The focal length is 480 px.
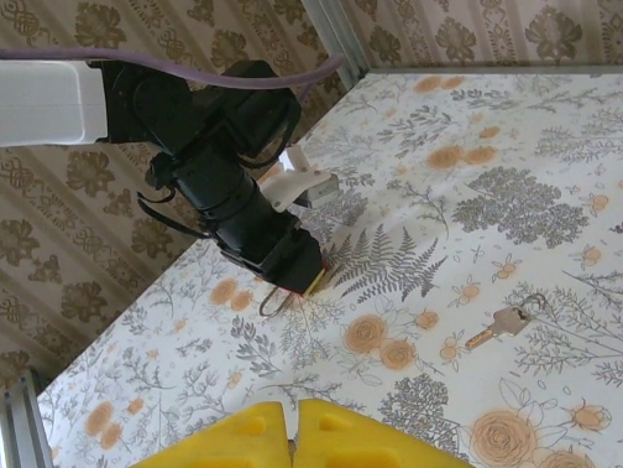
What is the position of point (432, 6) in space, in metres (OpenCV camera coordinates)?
(0.167, -0.316, 0.683)

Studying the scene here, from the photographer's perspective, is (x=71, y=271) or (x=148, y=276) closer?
(x=71, y=271)

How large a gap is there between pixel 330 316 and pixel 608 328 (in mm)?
231

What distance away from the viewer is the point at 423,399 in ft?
1.219

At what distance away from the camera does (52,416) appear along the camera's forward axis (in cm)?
58.2

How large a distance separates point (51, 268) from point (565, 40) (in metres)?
0.735

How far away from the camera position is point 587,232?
1.331ft

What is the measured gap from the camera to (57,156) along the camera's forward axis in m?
0.643

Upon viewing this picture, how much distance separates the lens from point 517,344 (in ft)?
1.202

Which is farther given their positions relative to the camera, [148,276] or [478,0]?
[148,276]

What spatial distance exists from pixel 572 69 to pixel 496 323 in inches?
14.09

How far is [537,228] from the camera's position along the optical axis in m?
0.432

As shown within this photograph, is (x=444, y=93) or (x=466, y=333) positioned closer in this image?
(x=466, y=333)

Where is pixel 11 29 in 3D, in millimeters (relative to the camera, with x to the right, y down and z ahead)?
(-372, -254, 576)

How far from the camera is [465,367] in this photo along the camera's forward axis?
1.225ft

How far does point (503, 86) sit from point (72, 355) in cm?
72.0

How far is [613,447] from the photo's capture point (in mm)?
294
